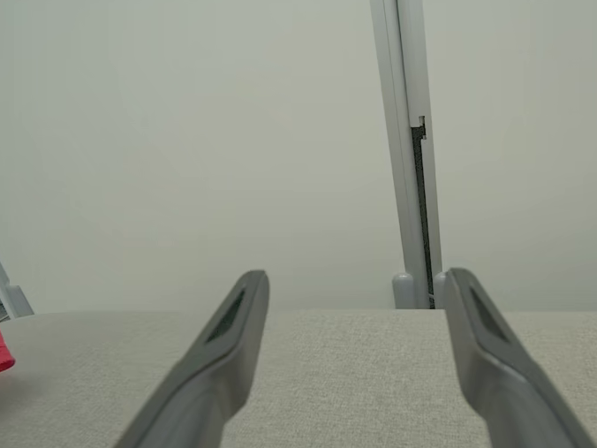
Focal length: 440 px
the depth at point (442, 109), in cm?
Somewhere near 61 centimeters.
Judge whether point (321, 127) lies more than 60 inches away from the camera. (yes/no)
No
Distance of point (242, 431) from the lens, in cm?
Roughly 29 centimeters.
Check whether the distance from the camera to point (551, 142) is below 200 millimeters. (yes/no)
No
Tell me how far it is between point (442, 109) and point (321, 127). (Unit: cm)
I'd say 19 centimeters.
